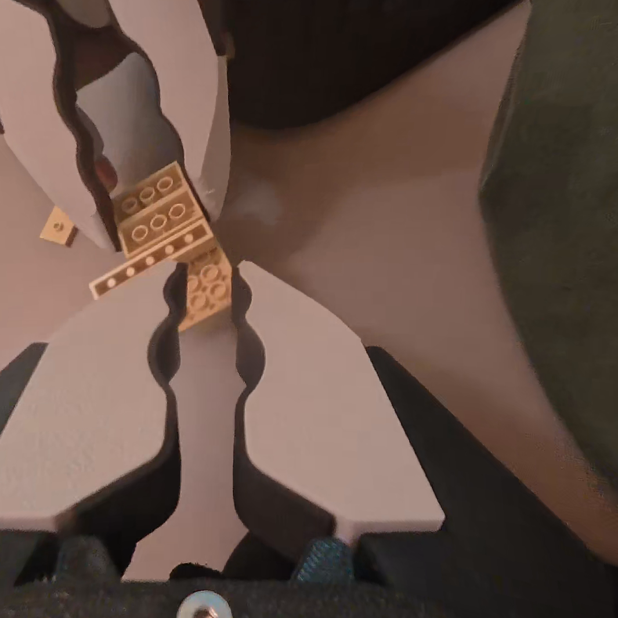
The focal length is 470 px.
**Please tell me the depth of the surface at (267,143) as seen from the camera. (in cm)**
About 22.8 cm

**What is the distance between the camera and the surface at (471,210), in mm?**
About 213 mm

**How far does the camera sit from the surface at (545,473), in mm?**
About 181 mm

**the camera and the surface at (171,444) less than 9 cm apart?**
Yes

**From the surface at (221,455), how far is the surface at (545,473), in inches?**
About 4.5 in

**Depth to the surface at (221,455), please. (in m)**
About 0.185 m

